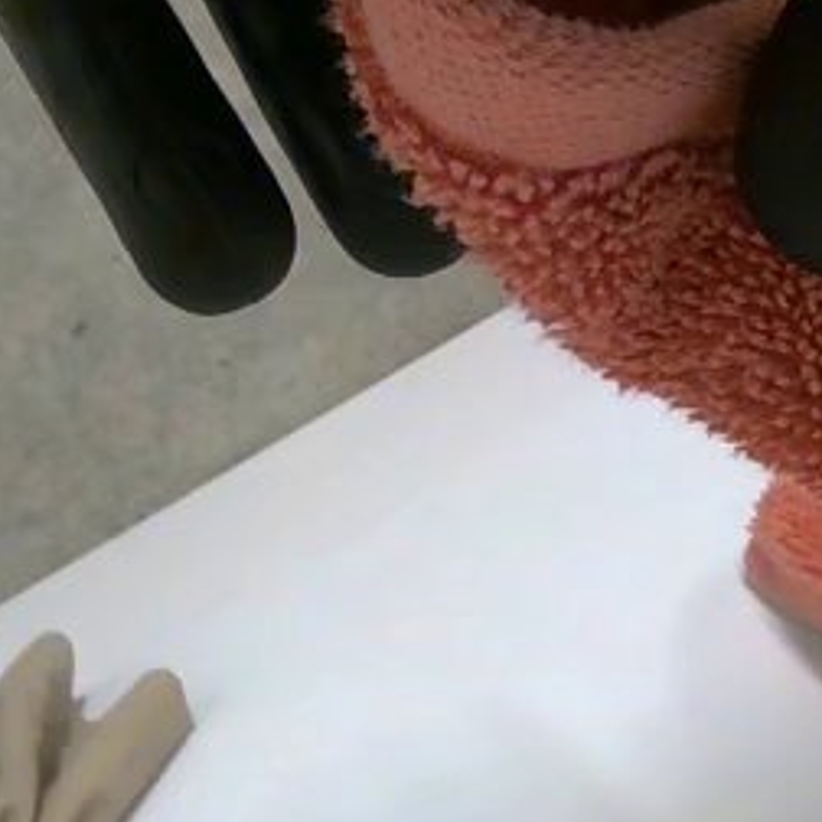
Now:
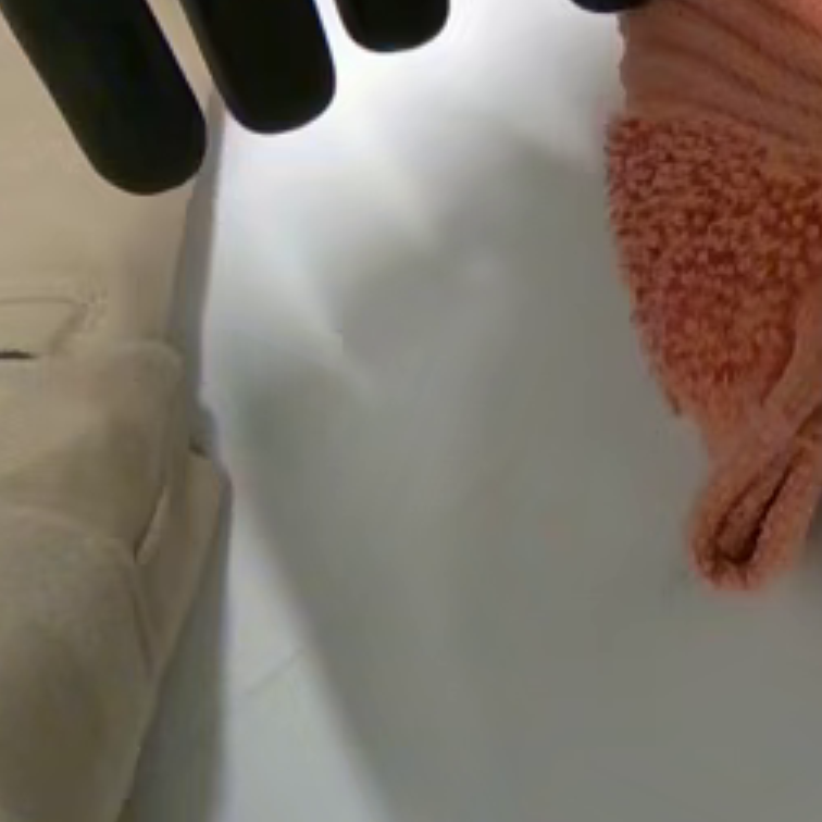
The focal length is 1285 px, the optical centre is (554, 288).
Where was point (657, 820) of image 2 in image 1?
out of view
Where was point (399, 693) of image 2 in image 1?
out of view
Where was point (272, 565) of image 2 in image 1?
out of view
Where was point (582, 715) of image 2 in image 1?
out of view
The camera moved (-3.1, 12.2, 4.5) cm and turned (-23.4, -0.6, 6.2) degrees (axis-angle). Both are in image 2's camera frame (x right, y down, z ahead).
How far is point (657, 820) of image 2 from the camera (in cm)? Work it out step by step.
In image 1: out of view, so can't triangulate
Depth by eye ≈ 14.1 cm
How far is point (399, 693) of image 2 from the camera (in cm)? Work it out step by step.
In image 1: out of view, so can't triangulate
Depth by eye ≈ 15.9 cm
